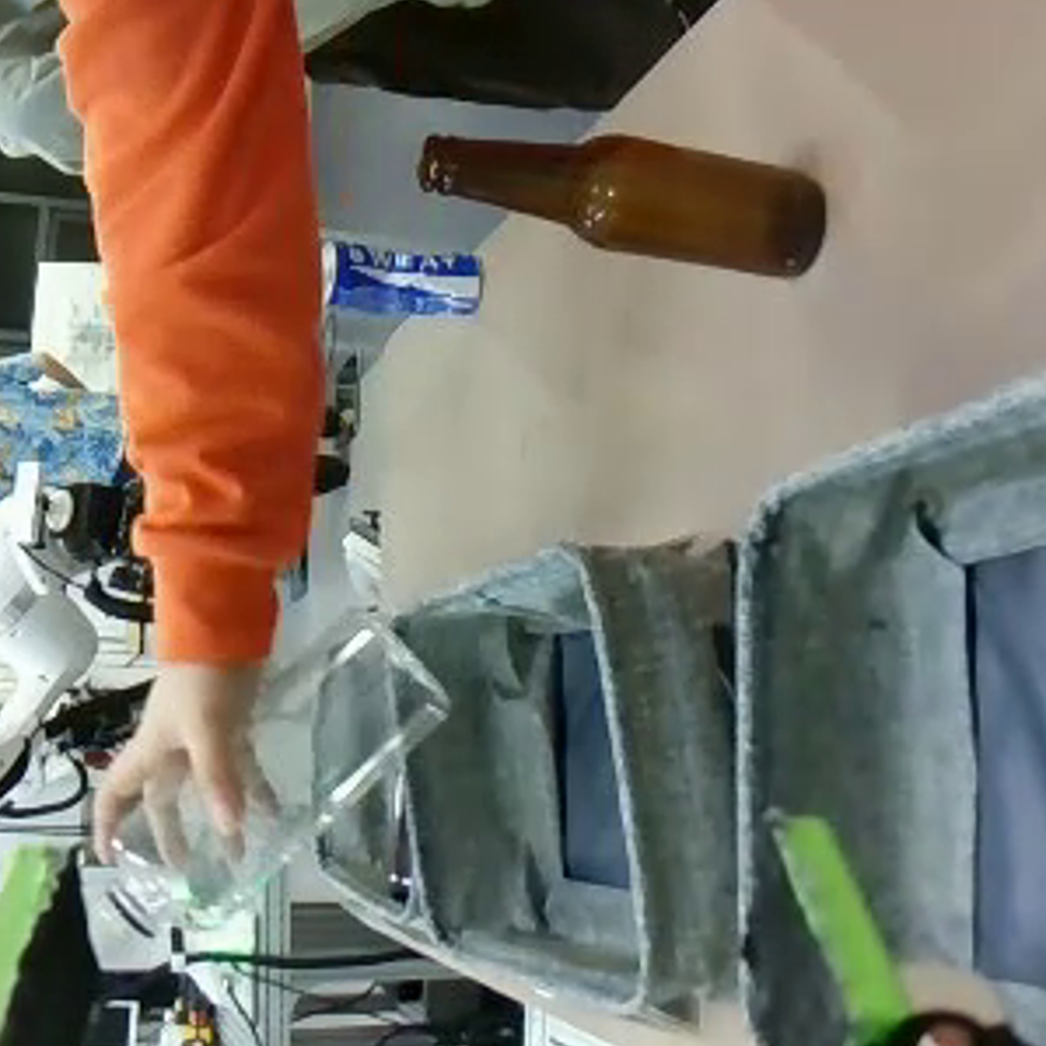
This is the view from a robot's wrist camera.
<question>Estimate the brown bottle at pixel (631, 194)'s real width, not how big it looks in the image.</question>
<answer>~5.3 centimetres</answer>
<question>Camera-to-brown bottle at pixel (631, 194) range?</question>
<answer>~54.4 centimetres</answer>
